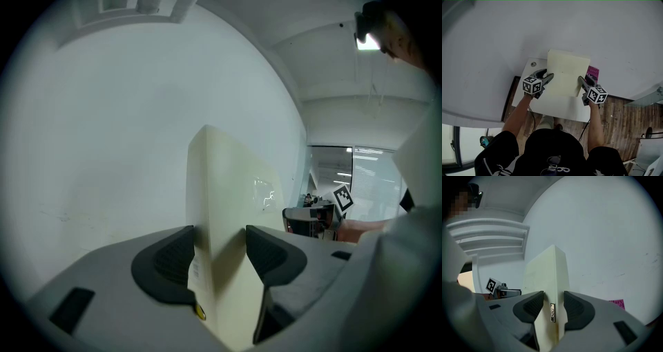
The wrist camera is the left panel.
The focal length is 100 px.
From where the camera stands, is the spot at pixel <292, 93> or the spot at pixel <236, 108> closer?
The spot at pixel <236, 108>.
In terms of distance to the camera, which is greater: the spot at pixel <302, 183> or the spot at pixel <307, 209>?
The spot at pixel <302, 183>.
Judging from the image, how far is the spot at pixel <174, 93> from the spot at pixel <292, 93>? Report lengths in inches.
About 98.3 inches.
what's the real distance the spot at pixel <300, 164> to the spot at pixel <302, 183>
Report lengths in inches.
About 14.0 inches.
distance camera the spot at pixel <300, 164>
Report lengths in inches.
About 57.8 inches.
